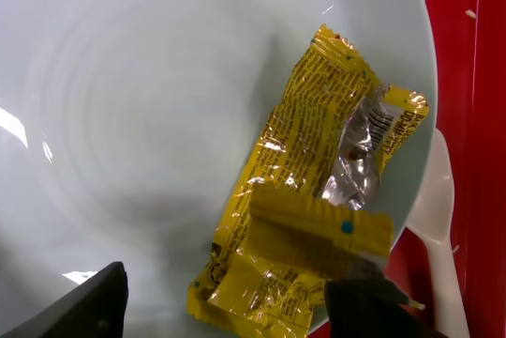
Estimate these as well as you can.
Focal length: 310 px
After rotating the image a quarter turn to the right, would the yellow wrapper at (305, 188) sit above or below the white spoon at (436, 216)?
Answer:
above
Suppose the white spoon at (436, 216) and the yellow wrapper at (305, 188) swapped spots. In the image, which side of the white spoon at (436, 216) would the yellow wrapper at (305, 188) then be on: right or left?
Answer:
right
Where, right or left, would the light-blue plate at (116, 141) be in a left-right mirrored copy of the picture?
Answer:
right
